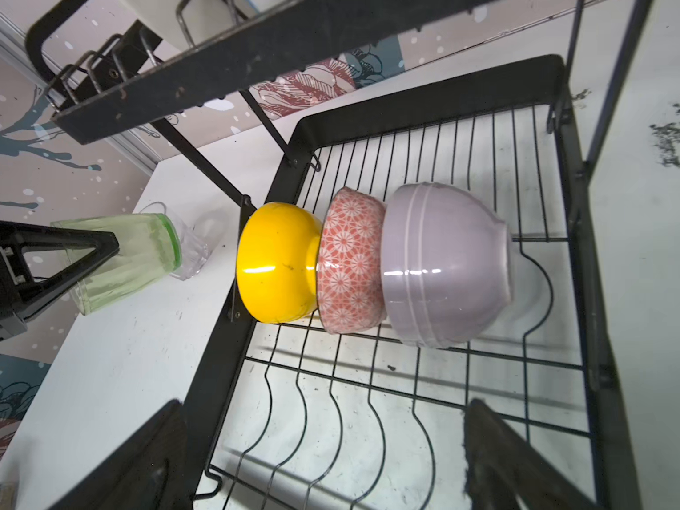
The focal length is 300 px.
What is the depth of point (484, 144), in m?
0.318
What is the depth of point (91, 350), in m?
0.480
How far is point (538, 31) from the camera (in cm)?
37.9
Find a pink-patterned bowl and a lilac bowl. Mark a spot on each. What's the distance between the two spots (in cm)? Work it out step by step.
Pink-patterned bowl: at (351, 303), depth ≈ 20.8 cm
Lilac bowl: at (446, 240), depth ≈ 17.4 cm
Gap across the image ≈ 6.6 cm
Depth gap = 20.8 - 17.4 = 3.4 cm
Total distance = sqrt(gap across the image^2 + depth gap^2) = sqrt(6.6^2 + 3.4^2) = 7.4 cm
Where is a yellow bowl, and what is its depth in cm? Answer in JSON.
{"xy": [279, 238], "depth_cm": 24.8}
